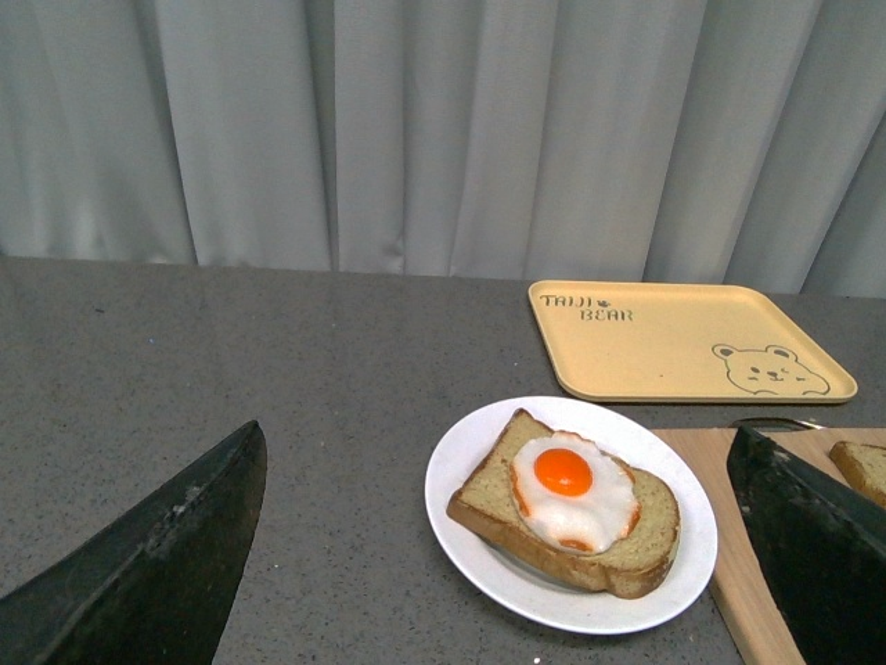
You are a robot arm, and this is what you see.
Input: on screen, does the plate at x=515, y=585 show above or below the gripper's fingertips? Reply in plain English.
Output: The plate at x=515, y=585 appears below the gripper's fingertips in the frame.
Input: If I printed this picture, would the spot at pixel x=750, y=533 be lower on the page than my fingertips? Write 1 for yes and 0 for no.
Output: 1.
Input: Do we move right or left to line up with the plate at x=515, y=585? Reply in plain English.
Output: Hmm, right.
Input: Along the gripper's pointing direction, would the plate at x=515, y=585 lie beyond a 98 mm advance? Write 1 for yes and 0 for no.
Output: 1
